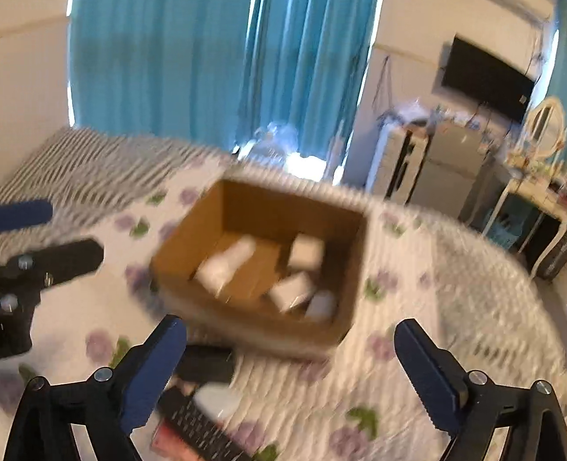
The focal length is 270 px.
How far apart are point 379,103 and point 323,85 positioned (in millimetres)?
453

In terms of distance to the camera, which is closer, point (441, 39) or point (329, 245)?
point (329, 245)

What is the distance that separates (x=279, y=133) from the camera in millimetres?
1943

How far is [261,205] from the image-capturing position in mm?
399

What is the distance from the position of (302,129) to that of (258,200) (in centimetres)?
192.7

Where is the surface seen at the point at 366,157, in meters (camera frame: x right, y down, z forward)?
(0.662, -0.591, 2.056)

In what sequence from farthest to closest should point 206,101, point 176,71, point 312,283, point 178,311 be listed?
point 206,101 > point 176,71 > point 312,283 > point 178,311

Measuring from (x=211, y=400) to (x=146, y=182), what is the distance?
41.1 cm

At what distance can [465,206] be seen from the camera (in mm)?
1812

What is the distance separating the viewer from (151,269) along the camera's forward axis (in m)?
0.26

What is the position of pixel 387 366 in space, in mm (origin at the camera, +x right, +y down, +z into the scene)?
(129, 169, 290)

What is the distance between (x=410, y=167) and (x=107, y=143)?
1.62m

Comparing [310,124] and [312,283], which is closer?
[312,283]

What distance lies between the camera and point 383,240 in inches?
18.37

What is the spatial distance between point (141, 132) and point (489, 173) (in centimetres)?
230.4

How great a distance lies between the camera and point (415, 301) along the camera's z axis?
0.37 meters

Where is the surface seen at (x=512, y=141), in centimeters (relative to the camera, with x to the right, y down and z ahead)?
(169.3, -69.3, 139.8)

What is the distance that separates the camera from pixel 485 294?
0.36 metres

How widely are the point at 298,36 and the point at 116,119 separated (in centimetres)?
152.3

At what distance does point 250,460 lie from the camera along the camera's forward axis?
20.4 cm

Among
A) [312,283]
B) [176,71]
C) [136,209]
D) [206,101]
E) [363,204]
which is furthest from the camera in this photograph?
[206,101]

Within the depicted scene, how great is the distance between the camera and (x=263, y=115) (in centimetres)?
218.6

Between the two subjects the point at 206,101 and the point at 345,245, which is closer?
the point at 345,245
